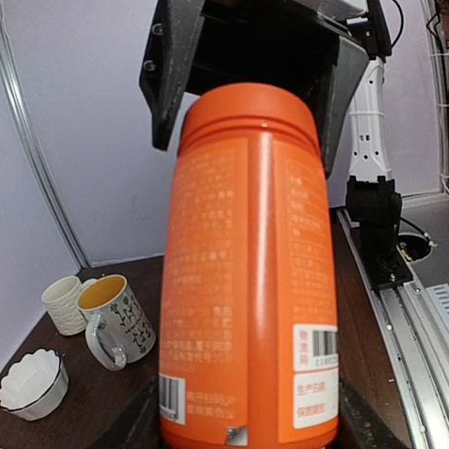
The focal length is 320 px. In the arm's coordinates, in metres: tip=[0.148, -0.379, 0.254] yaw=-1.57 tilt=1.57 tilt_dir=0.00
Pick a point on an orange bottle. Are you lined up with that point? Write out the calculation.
Orange bottle: at (249, 366)
Spot straight below the gripper: (247, 397)
Gap right in the image ≈ 0.009 m
Gap up in the image ≈ -0.016 m (as if seen from straight overhead; perspective puts the point's pixel above the landing spot)
Image right, in the arm's axes = (cos(yaw), sin(yaw)) = (cos(-1.57), sin(-1.57)) = (0.001, -1.000)
Image up, in the arm's axes = (-sin(yaw), cos(yaw)) = (1.000, 0.001)
Move = gap right × image right + gap up × image up = 0.009 × (0.001, -1.000) + (-0.016) × (1.000, 0.001) = (-0.016, -0.009) m
Goal = tip + move = (0.148, -0.379) + (-0.016, -0.009) = (0.132, -0.388) m
Length of the move = √((-0.016)² + (-0.009)²) = 0.018 m
Lined up (within 0.02 m)? 0.018 < 0.02, so yes
